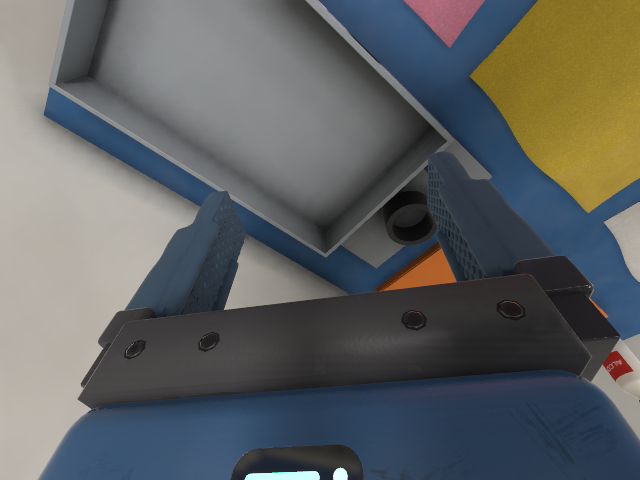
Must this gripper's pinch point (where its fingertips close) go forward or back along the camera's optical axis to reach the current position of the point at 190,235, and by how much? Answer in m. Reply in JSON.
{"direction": "back", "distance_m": 0.031}

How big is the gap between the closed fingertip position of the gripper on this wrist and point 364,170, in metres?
0.217

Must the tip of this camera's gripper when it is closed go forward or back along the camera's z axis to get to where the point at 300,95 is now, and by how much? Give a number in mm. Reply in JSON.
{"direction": "forward", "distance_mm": 155}

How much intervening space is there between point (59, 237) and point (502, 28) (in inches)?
16.90

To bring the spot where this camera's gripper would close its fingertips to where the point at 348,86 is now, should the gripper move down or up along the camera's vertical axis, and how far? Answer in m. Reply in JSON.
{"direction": "up", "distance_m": 0.130}

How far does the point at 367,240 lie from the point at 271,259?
135 mm

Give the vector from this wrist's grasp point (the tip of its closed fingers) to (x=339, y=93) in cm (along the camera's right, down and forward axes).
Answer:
(1.5, -12.5, 15.3)

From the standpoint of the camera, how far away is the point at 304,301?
7.0 centimetres

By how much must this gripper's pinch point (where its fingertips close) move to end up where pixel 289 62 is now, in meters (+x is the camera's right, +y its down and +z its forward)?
(-0.033, -0.147, 0.137)

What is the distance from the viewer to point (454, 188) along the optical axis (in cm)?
11.1

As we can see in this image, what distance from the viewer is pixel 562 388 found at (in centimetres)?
4.5

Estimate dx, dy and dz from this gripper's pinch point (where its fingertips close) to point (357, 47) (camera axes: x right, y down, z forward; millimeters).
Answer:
(26, -131, 91)

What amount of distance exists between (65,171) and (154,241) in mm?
108

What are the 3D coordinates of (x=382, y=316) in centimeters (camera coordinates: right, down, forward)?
(1.3, 1.6, 6.2)

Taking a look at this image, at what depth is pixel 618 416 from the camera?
0.042m

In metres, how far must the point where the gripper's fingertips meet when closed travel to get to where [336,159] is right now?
0.209

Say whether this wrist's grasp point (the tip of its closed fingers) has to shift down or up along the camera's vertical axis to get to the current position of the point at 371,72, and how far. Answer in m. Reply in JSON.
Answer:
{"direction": "up", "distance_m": 0.139}

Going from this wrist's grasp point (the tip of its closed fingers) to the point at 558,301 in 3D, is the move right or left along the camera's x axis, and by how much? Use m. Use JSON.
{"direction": "right", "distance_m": 0.049}

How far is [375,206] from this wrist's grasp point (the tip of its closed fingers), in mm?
191

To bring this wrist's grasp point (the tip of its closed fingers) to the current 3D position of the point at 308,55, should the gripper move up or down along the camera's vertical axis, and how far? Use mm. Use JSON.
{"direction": "up", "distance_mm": 151}
